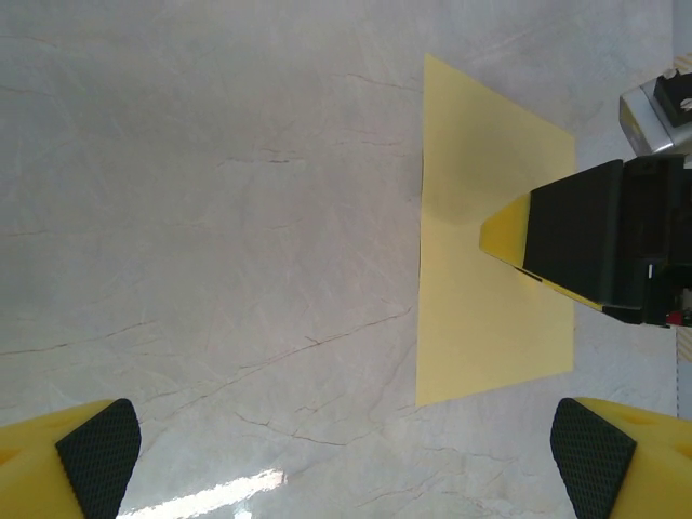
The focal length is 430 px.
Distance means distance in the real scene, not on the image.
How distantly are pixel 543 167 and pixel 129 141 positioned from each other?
29.4 centimetres

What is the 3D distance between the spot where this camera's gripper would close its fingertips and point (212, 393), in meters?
0.082

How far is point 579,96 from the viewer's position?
0.370 metres

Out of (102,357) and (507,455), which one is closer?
(102,357)

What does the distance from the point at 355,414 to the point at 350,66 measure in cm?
16.6

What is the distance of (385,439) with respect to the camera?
0.213 meters

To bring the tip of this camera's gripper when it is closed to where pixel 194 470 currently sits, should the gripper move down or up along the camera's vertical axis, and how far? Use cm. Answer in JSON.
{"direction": "down", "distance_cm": 4.1}

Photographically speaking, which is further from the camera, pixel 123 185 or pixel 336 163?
pixel 336 163

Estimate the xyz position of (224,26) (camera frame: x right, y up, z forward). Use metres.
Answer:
(-0.045, 0.091, 0.163)

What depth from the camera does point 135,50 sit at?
143mm

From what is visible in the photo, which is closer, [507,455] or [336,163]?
[336,163]

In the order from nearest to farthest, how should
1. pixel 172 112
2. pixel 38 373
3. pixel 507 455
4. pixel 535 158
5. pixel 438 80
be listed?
pixel 38 373 → pixel 172 112 → pixel 438 80 → pixel 507 455 → pixel 535 158

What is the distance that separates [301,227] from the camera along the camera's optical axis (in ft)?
0.603

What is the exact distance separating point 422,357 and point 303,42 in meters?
0.167

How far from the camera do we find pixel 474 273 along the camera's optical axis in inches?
10.37

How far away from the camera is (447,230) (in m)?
0.247

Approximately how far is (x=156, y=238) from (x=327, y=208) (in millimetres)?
76

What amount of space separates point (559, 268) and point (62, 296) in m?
0.183

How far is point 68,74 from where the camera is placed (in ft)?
0.429

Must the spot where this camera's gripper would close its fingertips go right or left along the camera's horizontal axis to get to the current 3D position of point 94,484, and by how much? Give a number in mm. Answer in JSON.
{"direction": "left", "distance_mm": 46}

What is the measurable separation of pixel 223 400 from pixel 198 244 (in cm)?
5.9

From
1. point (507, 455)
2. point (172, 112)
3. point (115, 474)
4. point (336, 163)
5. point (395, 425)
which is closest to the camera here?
point (115, 474)

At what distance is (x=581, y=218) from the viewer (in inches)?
6.88

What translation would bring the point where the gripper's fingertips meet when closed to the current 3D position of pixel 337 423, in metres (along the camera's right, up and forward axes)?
(-0.002, -0.039, 0.101)

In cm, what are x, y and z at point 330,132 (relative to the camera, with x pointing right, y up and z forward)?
(-0.4, 5.9, 19.5)

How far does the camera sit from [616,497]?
0.237 feet

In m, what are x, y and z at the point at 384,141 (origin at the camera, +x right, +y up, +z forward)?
(0.023, 0.061, 0.217)
